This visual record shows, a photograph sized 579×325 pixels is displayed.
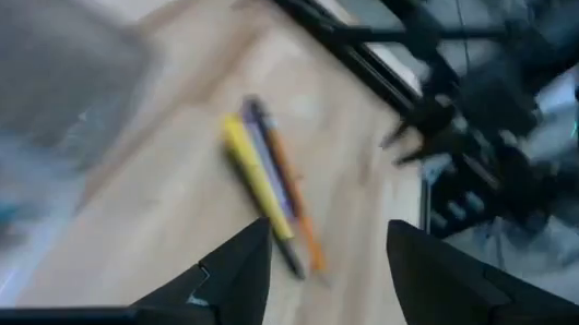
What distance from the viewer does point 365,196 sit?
46.0cm

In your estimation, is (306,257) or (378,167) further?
(378,167)

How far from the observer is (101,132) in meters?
0.28

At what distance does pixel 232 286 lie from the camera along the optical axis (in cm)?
6.5

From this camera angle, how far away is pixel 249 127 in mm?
397

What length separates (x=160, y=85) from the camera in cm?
34.2

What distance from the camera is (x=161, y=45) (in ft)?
1.24

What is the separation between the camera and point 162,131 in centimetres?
31.5

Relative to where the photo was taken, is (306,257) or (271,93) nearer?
(306,257)

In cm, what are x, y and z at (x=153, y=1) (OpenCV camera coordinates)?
(-15.6, -18.5, 41.3)

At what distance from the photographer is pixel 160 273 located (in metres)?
0.25

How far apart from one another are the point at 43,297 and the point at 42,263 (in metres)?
0.02

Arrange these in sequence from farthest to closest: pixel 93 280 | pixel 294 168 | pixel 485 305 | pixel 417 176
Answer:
1. pixel 417 176
2. pixel 294 168
3. pixel 93 280
4. pixel 485 305

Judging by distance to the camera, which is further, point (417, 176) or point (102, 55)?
point (417, 176)

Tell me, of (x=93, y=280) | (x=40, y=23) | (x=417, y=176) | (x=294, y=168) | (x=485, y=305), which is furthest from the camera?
(x=417, y=176)

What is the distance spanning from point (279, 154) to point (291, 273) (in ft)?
0.46

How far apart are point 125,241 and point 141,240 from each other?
0.43 inches

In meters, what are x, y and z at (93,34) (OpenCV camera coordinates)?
(-0.176, -0.115, 0.323)

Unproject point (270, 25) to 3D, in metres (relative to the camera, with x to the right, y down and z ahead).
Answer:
(-0.029, -0.213, 0.557)

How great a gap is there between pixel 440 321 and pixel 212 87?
0.36 metres

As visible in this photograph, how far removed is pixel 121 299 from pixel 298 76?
0.39 m

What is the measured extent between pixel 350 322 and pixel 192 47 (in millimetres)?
340

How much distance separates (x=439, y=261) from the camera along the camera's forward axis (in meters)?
0.07
